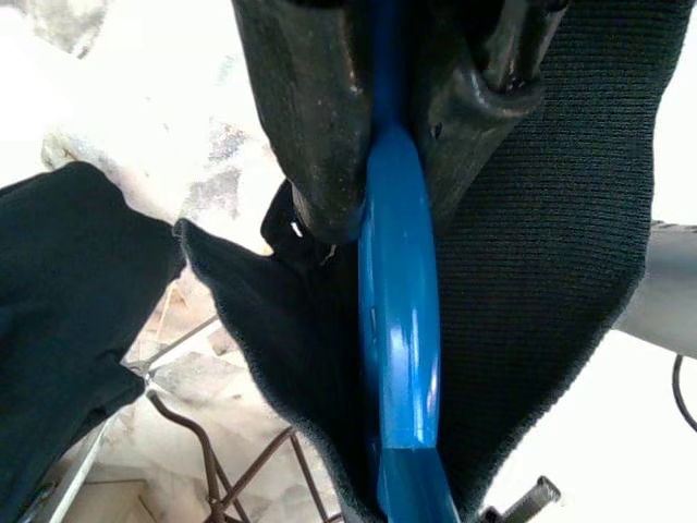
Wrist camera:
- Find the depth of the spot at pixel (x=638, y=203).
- 0.099m
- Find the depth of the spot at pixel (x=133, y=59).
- 0.854m
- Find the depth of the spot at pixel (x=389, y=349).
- 0.063m
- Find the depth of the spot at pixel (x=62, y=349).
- 0.492m
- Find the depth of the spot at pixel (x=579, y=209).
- 0.100m
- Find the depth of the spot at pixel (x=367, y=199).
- 0.062m
